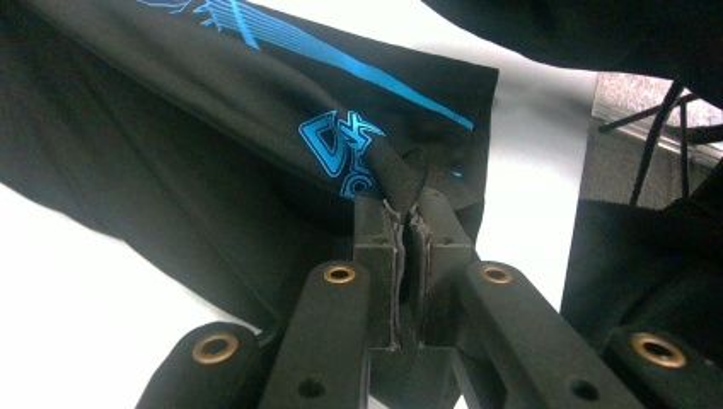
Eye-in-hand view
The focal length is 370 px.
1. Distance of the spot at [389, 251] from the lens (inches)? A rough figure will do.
3 inches from the camera.
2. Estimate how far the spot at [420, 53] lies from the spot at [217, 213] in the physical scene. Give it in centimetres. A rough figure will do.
The distance is about 19 centimetres.
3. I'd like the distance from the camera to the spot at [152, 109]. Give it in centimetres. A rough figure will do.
22 centimetres.
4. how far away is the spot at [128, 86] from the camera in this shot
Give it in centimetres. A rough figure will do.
I'd estimate 22 centimetres.
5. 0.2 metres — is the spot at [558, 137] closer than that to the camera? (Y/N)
N
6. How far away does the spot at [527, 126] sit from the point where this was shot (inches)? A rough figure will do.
Approximately 11 inches.
